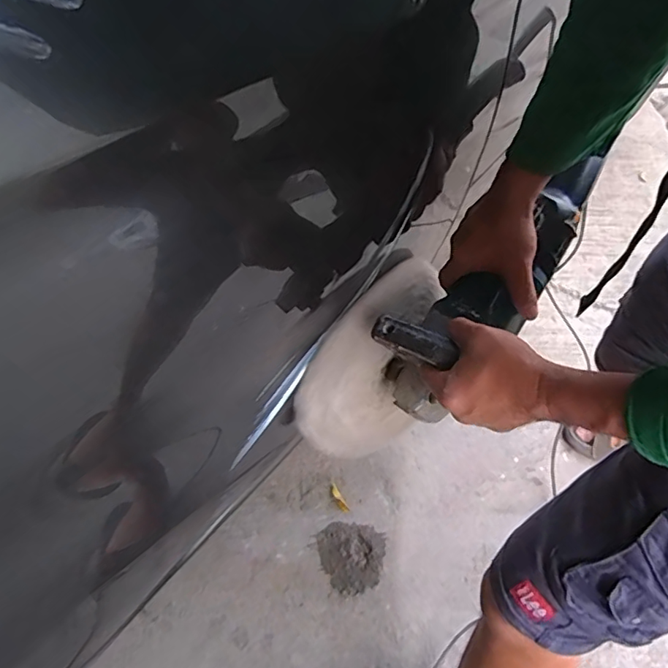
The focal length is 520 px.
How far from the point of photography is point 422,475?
1040mm

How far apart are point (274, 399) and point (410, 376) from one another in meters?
0.153

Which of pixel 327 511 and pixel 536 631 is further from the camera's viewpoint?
pixel 327 511

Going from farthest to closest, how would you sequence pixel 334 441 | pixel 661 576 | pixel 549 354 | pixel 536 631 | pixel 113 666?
pixel 549 354 > pixel 113 666 > pixel 334 441 > pixel 536 631 > pixel 661 576

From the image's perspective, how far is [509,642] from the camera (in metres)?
0.513

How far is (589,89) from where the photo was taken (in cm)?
43.2

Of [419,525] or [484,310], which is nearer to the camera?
[484,310]

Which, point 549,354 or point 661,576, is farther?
point 549,354

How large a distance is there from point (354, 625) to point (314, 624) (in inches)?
2.69

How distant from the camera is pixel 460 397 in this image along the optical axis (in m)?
0.447

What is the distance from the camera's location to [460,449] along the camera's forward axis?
109.0 centimetres

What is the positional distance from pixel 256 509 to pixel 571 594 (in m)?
0.667

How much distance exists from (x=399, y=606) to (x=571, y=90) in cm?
82.7

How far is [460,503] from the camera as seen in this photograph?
1.017 metres

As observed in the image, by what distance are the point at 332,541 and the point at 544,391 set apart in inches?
26.33

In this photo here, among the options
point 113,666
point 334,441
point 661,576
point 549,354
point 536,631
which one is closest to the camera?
point 661,576

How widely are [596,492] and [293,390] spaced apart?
0.302 m

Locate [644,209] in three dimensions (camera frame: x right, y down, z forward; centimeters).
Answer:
(92.8, -37.2, 155.7)

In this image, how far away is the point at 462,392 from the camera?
44.4 centimetres

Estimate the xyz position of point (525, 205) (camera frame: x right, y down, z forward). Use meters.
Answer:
(0.181, -0.122, 0.492)

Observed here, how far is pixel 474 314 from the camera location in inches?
21.52

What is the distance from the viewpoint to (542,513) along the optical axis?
51.7cm

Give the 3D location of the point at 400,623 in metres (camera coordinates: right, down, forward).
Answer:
(0.114, 0.495, 0.892)
